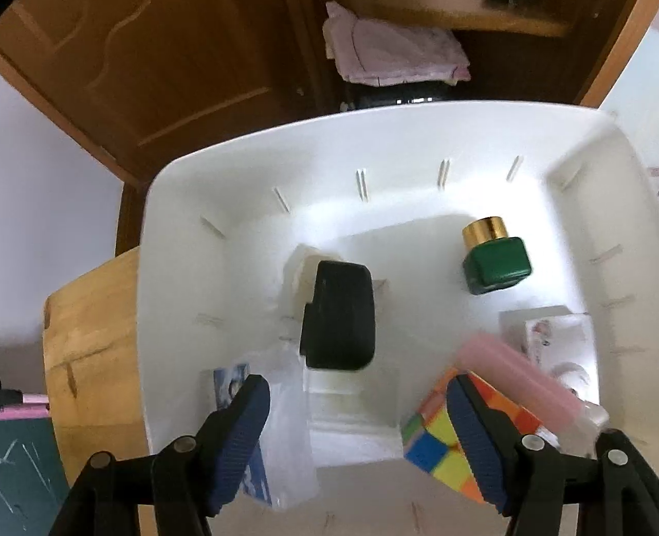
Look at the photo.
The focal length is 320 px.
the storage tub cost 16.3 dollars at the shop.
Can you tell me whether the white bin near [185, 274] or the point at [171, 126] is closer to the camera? The white bin near [185, 274]
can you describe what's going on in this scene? a two-fingered black gripper is reaching over a white plastic bin with a few small items in it, including a green bottle, a colorful cube and a pink tube. wooden furniture stands around the bin, with a folded pink cloth on a shelf behind it.
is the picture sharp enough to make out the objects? yes, fairly clear
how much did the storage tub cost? the storage tub cost 16.3 dollars.
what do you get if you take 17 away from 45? 28
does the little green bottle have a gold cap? yes, it does
